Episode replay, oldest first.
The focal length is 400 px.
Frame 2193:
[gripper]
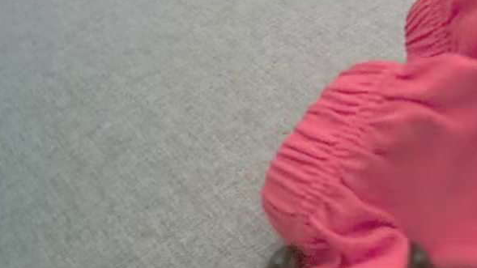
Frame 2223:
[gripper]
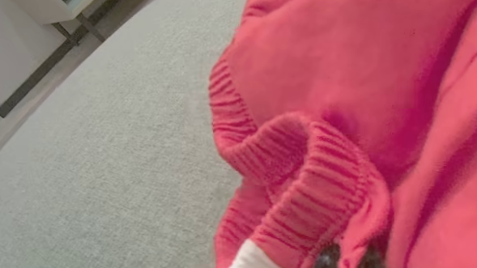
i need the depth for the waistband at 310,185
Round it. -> 10 cm
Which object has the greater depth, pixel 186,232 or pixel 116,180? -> Pixel 116,180
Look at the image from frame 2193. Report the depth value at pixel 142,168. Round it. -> 16 cm
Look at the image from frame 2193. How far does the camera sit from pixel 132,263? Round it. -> 13 cm
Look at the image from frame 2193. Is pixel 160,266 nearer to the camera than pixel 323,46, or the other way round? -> Pixel 160,266
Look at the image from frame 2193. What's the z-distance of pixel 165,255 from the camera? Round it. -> 13 cm
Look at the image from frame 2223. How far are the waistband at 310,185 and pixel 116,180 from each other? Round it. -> 17 cm
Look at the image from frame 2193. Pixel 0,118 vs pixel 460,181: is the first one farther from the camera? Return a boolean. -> True
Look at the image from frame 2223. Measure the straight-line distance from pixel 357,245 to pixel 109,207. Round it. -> 17 cm
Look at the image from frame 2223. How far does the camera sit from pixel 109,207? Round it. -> 23 cm
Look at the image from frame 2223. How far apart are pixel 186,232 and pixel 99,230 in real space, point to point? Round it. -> 7 cm
